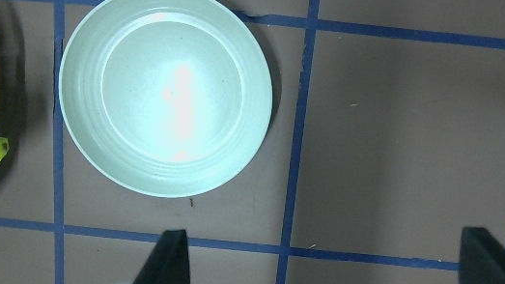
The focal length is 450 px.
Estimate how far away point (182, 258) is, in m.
0.137
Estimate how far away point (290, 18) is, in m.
0.428
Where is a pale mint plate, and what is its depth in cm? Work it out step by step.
Location: (165, 86)
Edges: (59, 91), (271, 91)
Apparent span = 271 - 59 = 212 px
Actual span ≈ 19.7 cm
Distance from the camera = focal length × actual span / apparent span = 450 × 19.7 / 212 = 41.8 cm
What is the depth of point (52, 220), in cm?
47.5
